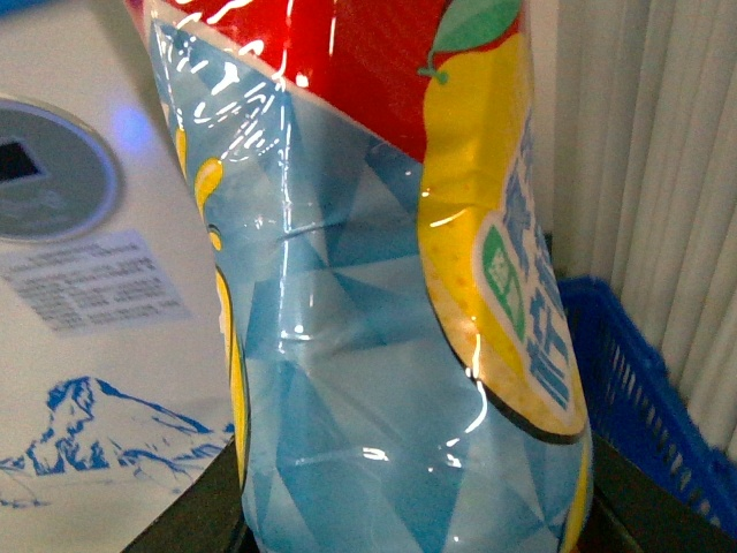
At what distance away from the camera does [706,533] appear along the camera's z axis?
2.42 inches

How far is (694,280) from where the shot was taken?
0.46m

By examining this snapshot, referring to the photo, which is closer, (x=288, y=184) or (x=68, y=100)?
(x=288, y=184)

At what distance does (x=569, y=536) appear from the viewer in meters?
0.06

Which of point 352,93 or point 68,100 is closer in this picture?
point 352,93

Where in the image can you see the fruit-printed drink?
[381, 346]

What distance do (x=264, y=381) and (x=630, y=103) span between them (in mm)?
601

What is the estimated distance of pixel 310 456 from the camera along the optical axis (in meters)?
0.06

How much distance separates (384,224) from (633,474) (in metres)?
0.06

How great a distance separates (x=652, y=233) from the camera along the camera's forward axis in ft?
1.73

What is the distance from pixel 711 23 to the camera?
1.230 feet

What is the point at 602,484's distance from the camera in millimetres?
70

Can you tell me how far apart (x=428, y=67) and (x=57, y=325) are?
0.32 m

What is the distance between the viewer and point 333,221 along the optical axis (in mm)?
64

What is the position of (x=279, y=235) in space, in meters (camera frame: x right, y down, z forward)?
(-0.013, -0.007, 0.065)

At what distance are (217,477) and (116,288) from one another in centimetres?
25.1

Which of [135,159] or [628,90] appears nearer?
[135,159]

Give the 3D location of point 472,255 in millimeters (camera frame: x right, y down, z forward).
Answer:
(14, -4, 63)
